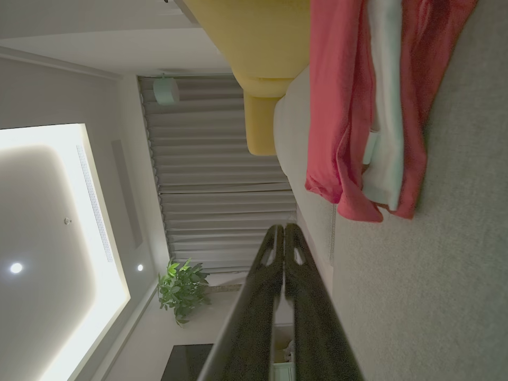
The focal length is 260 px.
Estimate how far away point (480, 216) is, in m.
0.13
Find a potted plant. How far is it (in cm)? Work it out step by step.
Location: (183, 283)
Endpoints: (158, 295), (204, 290)
Span in pixels = √((204 − 158)² + (295 − 290)²) = 46 px
Physical span ≈ 58.0 cm
Depth = focal length × physical span ÷ span in pixels = 260 × 58.0 ÷ 46 = 327.8 cm
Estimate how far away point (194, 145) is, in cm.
357.3
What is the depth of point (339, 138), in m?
0.18
